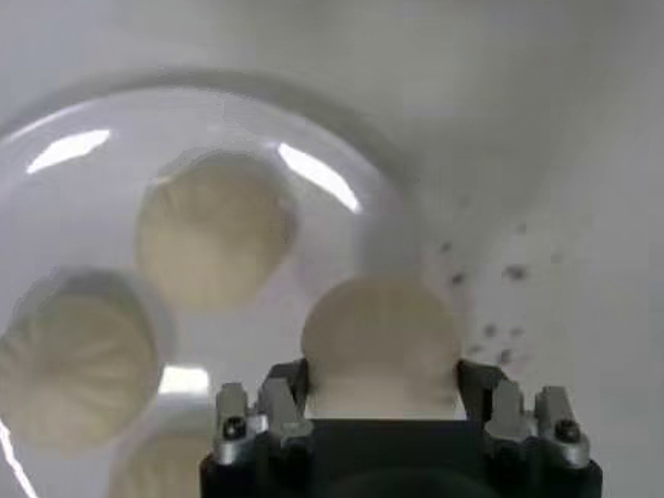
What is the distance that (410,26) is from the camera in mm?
381

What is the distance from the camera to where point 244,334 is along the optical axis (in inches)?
13.91

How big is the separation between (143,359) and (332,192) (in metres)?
0.17

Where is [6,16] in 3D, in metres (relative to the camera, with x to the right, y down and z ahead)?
(-0.213, -0.153, 0.340)

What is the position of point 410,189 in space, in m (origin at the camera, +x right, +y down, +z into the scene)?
(0.059, -0.045, 0.377)

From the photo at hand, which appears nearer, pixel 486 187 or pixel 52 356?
pixel 52 356

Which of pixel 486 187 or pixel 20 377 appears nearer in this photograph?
pixel 20 377

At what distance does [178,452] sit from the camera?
33.5 centimetres

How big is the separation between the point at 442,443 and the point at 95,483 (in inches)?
11.06

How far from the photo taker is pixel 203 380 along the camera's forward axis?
0.35 meters

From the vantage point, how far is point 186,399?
1.136 ft

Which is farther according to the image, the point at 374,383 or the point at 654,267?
the point at 654,267

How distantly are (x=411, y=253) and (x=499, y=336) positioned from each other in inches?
3.79

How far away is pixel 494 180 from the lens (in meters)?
0.39

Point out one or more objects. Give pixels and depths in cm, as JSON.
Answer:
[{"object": "white plate", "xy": [17, 199], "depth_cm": 32.2}]

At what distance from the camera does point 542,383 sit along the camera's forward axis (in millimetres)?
389

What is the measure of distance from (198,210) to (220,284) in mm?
52

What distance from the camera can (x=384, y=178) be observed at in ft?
1.23
